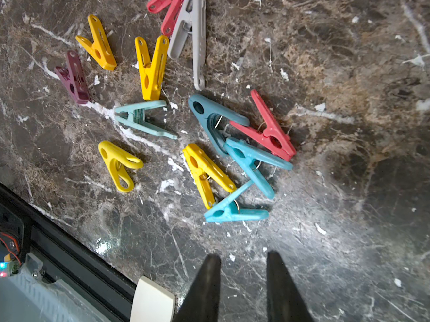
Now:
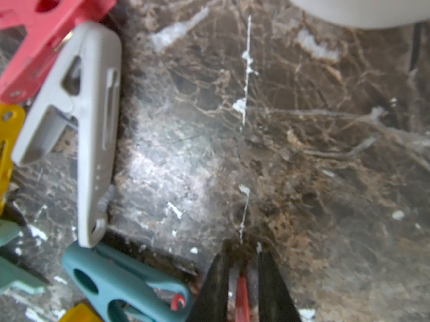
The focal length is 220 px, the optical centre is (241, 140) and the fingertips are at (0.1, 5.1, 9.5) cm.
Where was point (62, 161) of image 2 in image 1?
[184, 60]
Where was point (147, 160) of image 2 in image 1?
[220, 43]
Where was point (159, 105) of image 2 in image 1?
[222, 14]
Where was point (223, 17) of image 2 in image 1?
out of view
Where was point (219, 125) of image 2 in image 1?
[249, 11]
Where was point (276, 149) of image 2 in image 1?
[278, 11]
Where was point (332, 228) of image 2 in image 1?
[319, 43]
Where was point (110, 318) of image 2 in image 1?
[209, 126]
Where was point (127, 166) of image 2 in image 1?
[211, 51]
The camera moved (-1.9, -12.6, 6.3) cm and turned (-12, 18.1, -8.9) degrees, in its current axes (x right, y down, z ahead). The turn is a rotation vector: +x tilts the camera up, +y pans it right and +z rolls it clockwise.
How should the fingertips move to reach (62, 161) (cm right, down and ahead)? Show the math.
Match in image 1: (184, 60)
Lens distortion: small
Without the rotation = (184, 60) rotated by (12, -18.1, 8.9) degrees = (109, -32)
Parallax in y = -32 - 161 = -193 px
Pixels from centre = -32 - 140 = -172 px
Depth = (focal length * move down - pixels from centre * move ahead) / parallax = (220 * (-12.6) - (-172) * 6.3) / (-193) = (-2772 - (-1083.6)) / (-193) = -1688.4 / (-193) = 8.7 cm
Right of the camera = (x - centre x) * depth / focal length = (62 - 241) * 8.7 / 220 = -7.1 cm
Down from the camera = (y - centre y) * depth / focal length = (161 - 140) * 8.7 / 220 = 0.8 cm
Offset = (right, down, depth) - fingertips = (-7.1, 0.8, 8.7) - (0.1, 5.1, 9.5) = (-7.2, -4.3, -0.8) cm
Would the fingertips close on that exact spot? no
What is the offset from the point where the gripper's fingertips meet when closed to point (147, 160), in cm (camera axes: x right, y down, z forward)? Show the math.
Match in image 1: (220, 43)
Lens distortion: small, but non-square pixels can throw off triangulation
Estimated depth: about 9.0 cm
Right of the camera = (x - centre x) * depth / focal length = (147 - 241) * 9.0 / 220 = -3.8 cm
Down from the camera = (y - centre y) * depth / focal length = (160 - 140) * 9.0 / 220 = 0.8 cm
Offset = (right, down, depth) - fingertips = (-3.8, 0.8, 9.0) - (0.1, 5.1, 9.5) = (-3.9, -4.3, -0.5) cm
Would the fingertips close on that exact spot? no
